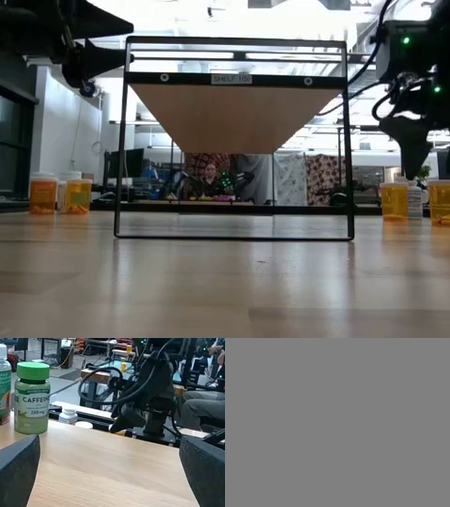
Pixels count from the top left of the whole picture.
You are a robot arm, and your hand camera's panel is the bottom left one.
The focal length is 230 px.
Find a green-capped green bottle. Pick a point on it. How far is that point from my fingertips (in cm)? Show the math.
Where the fingertips would meet: at (115, 446), depth ≈ 11.0 cm
Green-capped green bottle: at (32, 396), depth ≈ 31.1 cm
Forward = object depth − fingertip depth = 31.1 − 11.0 = 20.1 cm
Right of the fingertips ≈ -9.4 cm
Down from the fingertips ≈ -3.2 cm
Distance = √(forward² + right² + down²) = √(20.1² + (-9.4)² + (-3.2)²) = 22.4 cm
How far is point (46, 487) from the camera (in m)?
0.23
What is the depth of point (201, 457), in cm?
8.9
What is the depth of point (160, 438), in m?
0.65
